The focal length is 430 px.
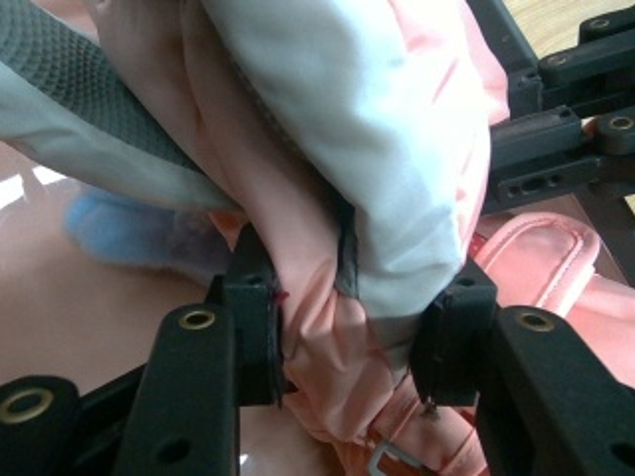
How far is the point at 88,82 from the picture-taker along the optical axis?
0.082 metres

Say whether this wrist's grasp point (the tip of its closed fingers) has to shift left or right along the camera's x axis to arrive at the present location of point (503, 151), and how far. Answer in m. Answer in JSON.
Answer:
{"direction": "right", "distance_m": 0.037}

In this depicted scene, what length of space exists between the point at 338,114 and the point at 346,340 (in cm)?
4.5

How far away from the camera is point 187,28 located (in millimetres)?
71

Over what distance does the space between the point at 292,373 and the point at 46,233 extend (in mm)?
106

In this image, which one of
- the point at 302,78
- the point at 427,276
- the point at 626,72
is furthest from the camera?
the point at 626,72

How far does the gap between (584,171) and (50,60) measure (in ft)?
0.404

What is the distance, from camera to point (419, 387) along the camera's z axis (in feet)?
0.287

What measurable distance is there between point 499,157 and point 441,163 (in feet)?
0.112

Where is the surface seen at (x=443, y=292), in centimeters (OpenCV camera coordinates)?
(2.3, 1.0, 7.9)

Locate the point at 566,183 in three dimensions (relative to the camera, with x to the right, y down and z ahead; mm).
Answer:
(60, -13, 106)

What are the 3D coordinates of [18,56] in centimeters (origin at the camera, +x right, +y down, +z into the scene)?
(-5.3, -3.2, 7.4)

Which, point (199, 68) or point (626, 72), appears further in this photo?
point (626, 72)

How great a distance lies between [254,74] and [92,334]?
12.0 centimetres

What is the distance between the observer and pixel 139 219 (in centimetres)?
16.0

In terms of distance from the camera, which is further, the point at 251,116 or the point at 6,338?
the point at 6,338

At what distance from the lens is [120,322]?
0.147 m

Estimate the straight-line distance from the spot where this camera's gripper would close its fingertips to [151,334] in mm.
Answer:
79

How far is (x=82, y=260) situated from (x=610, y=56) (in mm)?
178

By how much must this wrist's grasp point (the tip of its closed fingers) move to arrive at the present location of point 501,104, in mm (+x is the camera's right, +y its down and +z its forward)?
(47, -46, 11)

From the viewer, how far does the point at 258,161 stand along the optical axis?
0.078 m

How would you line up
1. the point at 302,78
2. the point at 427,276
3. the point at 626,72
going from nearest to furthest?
the point at 302,78
the point at 427,276
the point at 626,72

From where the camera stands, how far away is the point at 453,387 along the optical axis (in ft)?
0.273

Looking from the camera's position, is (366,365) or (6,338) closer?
(366,365)

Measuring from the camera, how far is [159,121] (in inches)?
3.32

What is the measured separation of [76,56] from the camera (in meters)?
0.082

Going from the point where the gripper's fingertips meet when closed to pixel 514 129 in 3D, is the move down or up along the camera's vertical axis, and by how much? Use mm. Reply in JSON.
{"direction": "up", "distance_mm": 32}
